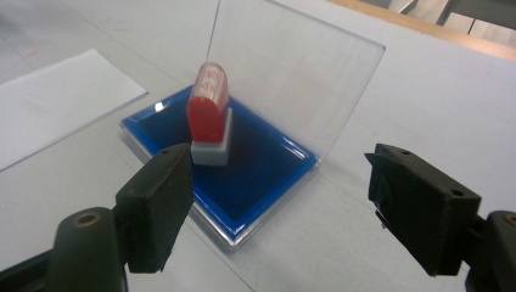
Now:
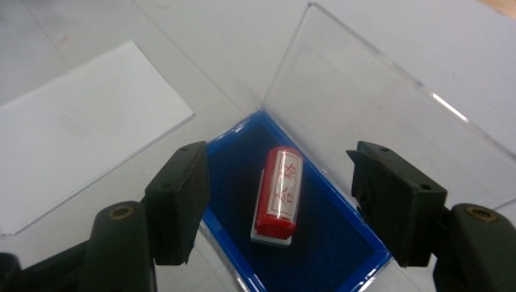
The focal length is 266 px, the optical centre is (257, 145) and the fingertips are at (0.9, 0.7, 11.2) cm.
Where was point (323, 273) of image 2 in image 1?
[258, 179]
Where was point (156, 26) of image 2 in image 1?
[116, 40]
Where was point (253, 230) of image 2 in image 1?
[192, 142]
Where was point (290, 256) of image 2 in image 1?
[229, 170]
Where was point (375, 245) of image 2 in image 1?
[302, 156]
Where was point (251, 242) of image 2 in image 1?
[195, 165]
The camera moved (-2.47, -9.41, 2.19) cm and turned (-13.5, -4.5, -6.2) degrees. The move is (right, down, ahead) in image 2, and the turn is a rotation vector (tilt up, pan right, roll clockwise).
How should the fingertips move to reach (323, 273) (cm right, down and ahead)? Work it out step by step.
Same point in image 1: (258, 179)
Lens distortion: small
With the camera's turn undone = (258, 179) rotated by (13.5, 4.5, 6.2) degrees = (279, 117)
Shift in y = 117 - 273 = -156 px
Pixels from centre = 117 - 145 = -28 px
Depth = (focal length × move down - pixels from centre × move ahead) / shift = (266 × (-9.41) - (-28) × 2.19) / (-156) = (-2503.06 - (-61.32)) / (-156) = -2441.74 / (-156) = 15.7 cm
Right of the camera = (x - centre x) × depth / focal length = (323 - 257) × 15.7 / 266 = 3.9 cm
Down from the camera = (y - centre y) × depth / focal length = (273 - 145) × 15.7 / 266 = 7.6 cm
Offset = (right, down, depth) - fingertips = (3.9, 7.6, 15.7) - (0.9, 0.7, 11.2) = (3.0, 6.9, 4.5) cm
Between the fingers? no
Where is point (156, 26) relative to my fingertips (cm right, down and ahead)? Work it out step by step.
Same point in image 1: (116, 40)
Lens distortion: small
With the camera's turn undone = (116, 40) rotated by (13.5, 4.5, 6.2) degrees = (141, -51)
Shift in y = -51 - 26 = -77 px
Pixels from centre = -51 - 145 = -196 px
Depth = (focal length × move down - pixels from centre × move ahead) / shift = (266 × (-9.41) - (-196) × 2.19) / (-77) = (-2503.06 - (-429.24)) / (-77) = -2073.82 / (-77) = 26.9 cm
Right of the camera ≈ -10.3 cm
Down from the camera ≈ -12.2 cm
Offset = (right, down, depth) - fingertips = (-10.3, -12.2, 26.9) - (0.9, 0.7, 11.2) = (-11.2, -12.9, 15.7) cm
Between the fingers? no
